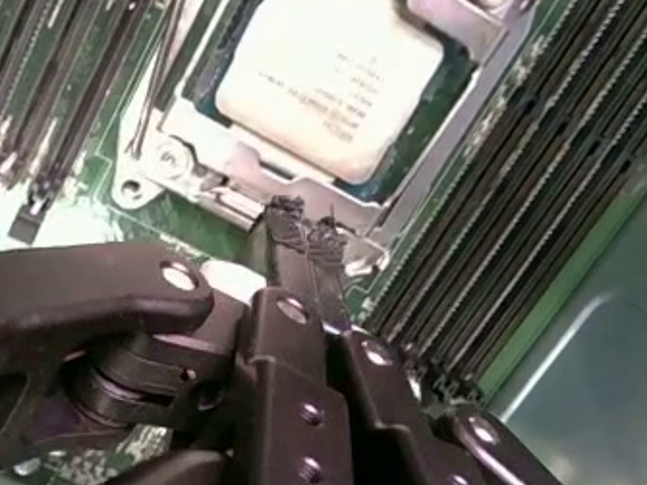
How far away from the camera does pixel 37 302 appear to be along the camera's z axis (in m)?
0.088

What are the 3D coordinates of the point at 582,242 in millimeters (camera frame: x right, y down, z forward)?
(68, 0, 214)

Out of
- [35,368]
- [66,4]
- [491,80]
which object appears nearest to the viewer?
[35,368]

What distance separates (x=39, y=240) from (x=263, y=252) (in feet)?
0.239

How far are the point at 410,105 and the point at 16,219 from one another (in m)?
0.096

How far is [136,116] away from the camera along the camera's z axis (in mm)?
184

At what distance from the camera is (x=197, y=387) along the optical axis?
111 millimetres

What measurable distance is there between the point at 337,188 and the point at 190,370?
9.2cm

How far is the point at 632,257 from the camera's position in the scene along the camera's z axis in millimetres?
209

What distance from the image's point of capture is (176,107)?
18.1 centimetres

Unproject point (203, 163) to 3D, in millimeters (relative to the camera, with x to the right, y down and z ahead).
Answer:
(-29, -19, 186)

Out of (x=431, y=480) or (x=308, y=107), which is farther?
(x=308, y=107)

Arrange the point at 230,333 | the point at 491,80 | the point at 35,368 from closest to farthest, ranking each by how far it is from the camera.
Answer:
the point at 35,368, the point at 230,333, the point at 491,80

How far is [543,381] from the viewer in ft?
0.708

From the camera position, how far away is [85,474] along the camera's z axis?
0.702 feet

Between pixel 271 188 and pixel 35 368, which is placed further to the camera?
pixel 271 188

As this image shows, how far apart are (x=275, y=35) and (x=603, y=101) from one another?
8.4cm

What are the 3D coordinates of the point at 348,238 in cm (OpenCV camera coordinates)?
(0.6, -0.1, 19.9)

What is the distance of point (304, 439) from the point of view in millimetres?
87

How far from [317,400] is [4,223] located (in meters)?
0.108

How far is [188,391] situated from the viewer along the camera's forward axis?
0.110 m

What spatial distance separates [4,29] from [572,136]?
13.9 cm

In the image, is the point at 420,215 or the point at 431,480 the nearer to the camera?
the point at 431,480
